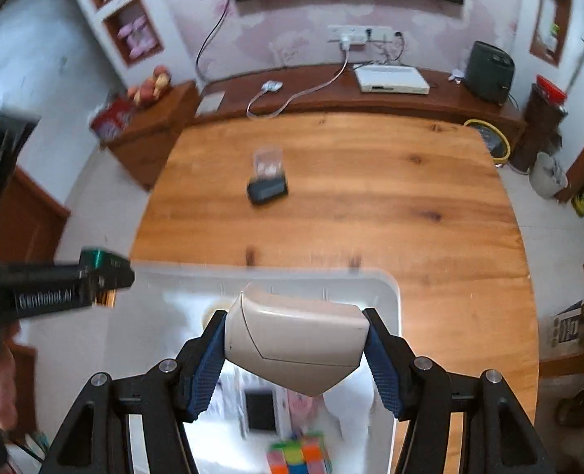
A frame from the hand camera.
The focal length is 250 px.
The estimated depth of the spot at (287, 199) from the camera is 36.3 cm.
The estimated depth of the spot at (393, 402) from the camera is 6.5 cm.
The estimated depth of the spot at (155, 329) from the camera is 29.7 cm.
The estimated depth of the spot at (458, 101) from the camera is 84.7 cm.
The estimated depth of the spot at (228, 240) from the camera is 34.7 cm.
